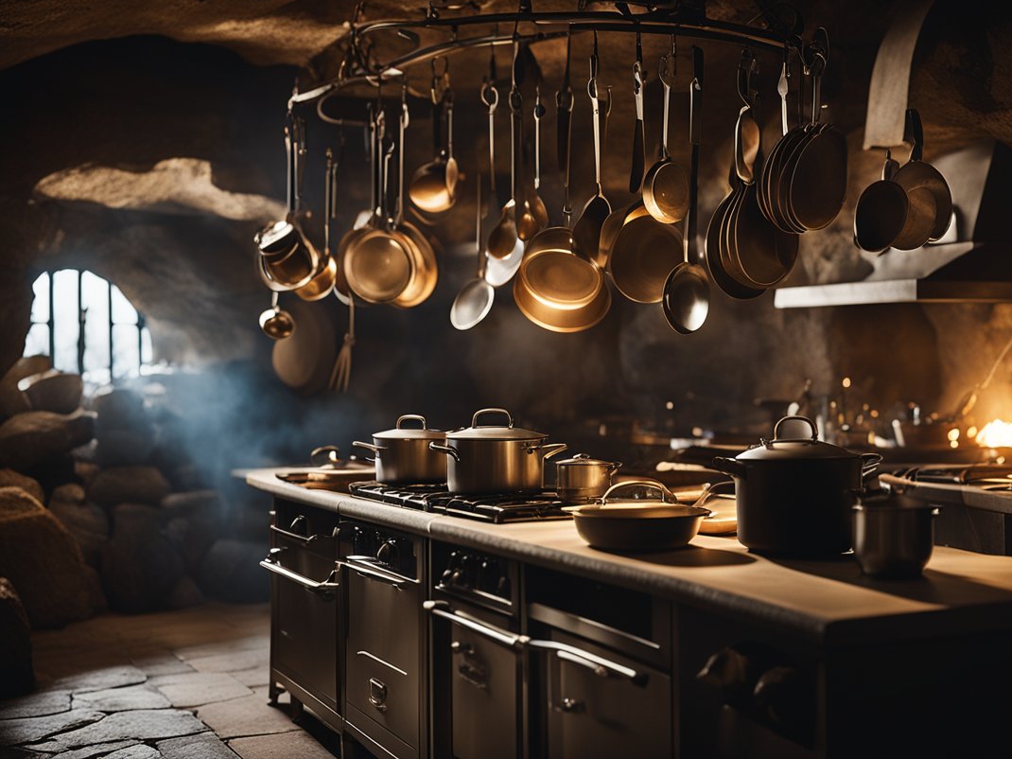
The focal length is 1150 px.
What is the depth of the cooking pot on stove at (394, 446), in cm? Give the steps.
Edges: (353, 442), (443, 442)
Real size ~ 32.4 cm
Apparent size = 443 - 353 = 90 px
Distance from the camera = focal length * real size / apparent size = 1150 * 32.4 / 90 = 414.0 cm
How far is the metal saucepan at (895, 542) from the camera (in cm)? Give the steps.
Edges: (894, 494), (894, 580)
Real size ~ 17.5 cm
Apparent size = 580 - 494 = 86 px
Distance from the camera = focal length * real size / apparent size = 1150 * 17.5 / 86 = 234.0 cm
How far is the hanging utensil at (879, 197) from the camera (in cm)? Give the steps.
Edges: (899, 166), (854, 240)
Real size ~ 27.0 cm
Apparent size = sqrt((899 - 854)**2 + (240 - 166)**2) = 87 px
Distance from the camera = focal length * real size / apparent size = 1150 * 27.0 / 87 = 356.9 cm
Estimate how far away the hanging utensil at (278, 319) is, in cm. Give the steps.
Edges: (271, 293), (293, 331)
Real size ~ 23.5 cm
Apparent size = sqrt((293 - 271)**2 + (331 - 293)**2) = 44 px
Distance from the camera = focal length * real size / apparent size = 1150 * 23.5 / 44 = 614.2 cm
